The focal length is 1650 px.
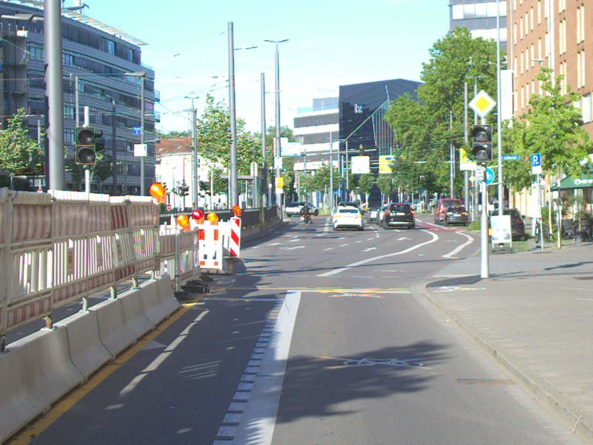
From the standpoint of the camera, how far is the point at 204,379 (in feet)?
47.1

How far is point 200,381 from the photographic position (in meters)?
14.3

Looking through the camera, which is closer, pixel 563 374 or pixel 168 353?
pixel 563 374

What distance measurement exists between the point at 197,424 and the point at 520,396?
328 cm

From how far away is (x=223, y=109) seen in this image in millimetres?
71096

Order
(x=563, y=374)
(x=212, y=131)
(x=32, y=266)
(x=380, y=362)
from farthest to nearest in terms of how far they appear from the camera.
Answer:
(x=212, y=131), (x=380, y=362), (x=563, y=374), (x=32, y=266)

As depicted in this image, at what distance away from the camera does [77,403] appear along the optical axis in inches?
496

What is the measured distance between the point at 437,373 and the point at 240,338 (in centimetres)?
415

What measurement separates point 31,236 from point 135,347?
5.22 m

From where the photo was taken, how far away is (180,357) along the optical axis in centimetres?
1628

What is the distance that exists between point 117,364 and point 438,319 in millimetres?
7321

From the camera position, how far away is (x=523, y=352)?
53.6 feet

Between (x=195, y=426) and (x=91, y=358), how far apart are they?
2.89m

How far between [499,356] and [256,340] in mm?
2892

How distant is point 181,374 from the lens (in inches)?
581

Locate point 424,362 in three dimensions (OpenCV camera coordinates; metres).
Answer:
(1.26, 1.37, 16.23)

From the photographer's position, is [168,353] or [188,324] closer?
[168,353]

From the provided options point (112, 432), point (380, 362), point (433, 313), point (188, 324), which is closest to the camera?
point (112, 432)

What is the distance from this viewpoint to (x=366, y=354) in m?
16.9

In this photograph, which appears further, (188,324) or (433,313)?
(433,313)

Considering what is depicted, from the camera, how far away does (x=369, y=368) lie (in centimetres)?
1564

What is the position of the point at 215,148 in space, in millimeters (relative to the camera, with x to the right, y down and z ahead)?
(-3468, -3153, 71102)

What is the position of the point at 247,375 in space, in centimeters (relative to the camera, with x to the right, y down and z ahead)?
(-44, 136, 1477)
